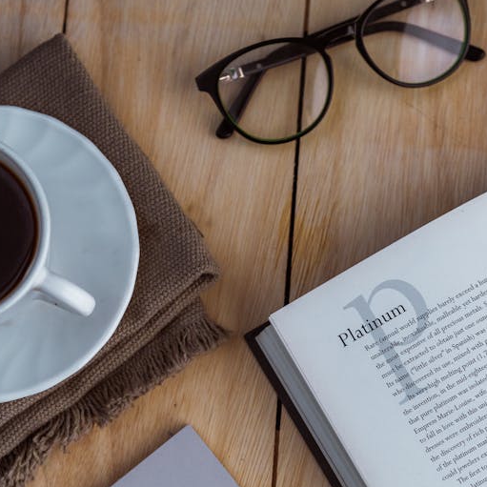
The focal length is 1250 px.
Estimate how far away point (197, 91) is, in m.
0.636
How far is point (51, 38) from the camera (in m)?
0.620
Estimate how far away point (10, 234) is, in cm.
56.0
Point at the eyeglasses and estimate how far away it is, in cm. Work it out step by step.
Pixel: (379, 38)
Opposite edges: (219, 107), (468, 10)
Span in pixels = √((468 − 219)² + (107 − 10)²) = 267 px
Real span ≈ 13.5 cm
Distance = focal length × real span / span in pixels = 1250 × 13.5 / 267 = 63.2 cm
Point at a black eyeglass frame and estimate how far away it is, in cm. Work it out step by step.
Pixel: (330, 41)
Opposite edges: (215, 101), (467, 7)
Span in pixels = √((467 − 215)² + (101 − 7)²) = 269 px
Real span ≈ 13.5 cm
Distance = focal length × real span / span in pixels = 1250 × 13.5 / 269 = 62.7 cm
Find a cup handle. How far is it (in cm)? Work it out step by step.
Pixel: (65, 294)
Opposite edges: (40, 279), (92, 310)
Span in pixels = √((92 − 40)² + (310 − 279)²) = 61 px
Real span ≈ 2.6 cm
Distance = focal length × real span / span in pixels = 1250 × 2.6 / 61 = 53.3 cm
